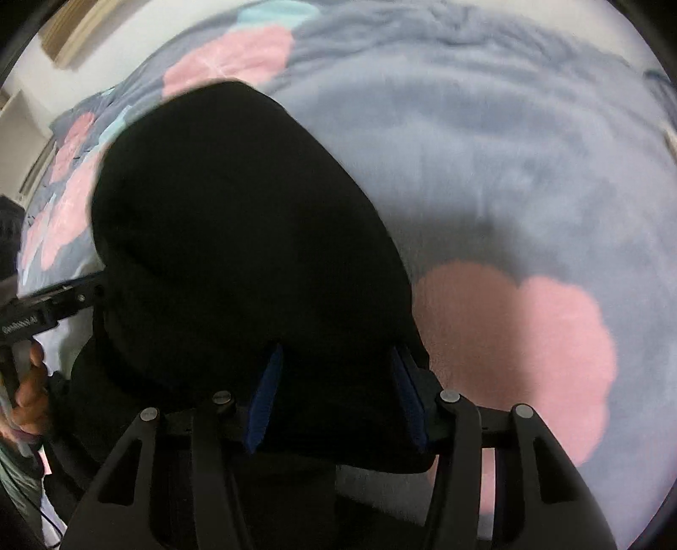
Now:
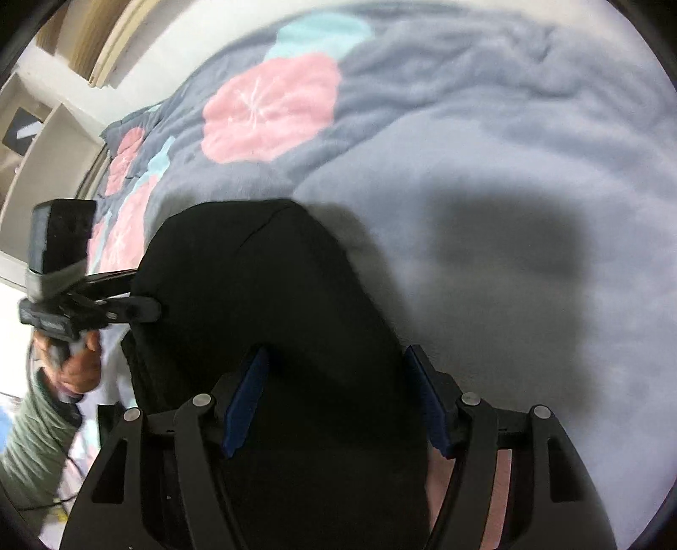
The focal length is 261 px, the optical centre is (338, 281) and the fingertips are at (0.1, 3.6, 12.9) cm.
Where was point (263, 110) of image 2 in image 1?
[222, 68]
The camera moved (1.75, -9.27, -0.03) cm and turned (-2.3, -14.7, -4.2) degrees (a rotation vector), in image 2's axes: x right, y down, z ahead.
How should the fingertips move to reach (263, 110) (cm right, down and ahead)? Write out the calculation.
Match in image 1: (222, 68)
Lens distortion: too large to triangulate
Depth by eye ≈ 23.3 cm
Right of the camera ≈ -8.2 cm
Down from the camera ≈ -18.8 cm
Offset = (right, down, depth) - fingertips = (-8.2, -18.8, 23.3) - (0.1, 3.6, 12.9) = (-8.3, -22.4, 10.4) cm
Would the fingertips close on that exact spot? no
